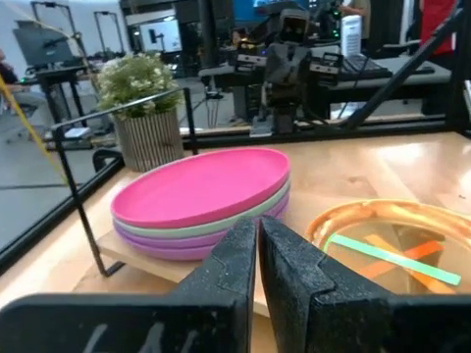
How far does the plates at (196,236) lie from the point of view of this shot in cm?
about 26.5 cm
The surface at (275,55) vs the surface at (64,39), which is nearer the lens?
the surface at (275,55)
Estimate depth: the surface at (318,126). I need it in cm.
about 74.3 cm
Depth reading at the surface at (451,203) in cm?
about 43.1 cm
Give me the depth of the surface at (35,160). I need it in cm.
about 361.0 cm
